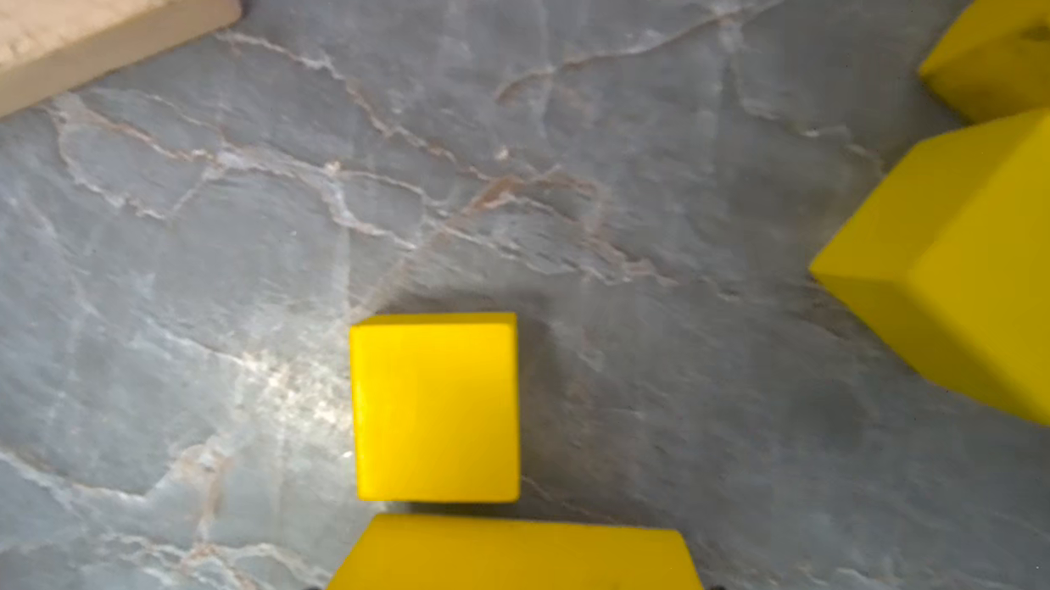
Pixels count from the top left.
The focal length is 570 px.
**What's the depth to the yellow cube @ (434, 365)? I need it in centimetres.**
9.9

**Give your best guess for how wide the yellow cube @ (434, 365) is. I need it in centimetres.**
2.9

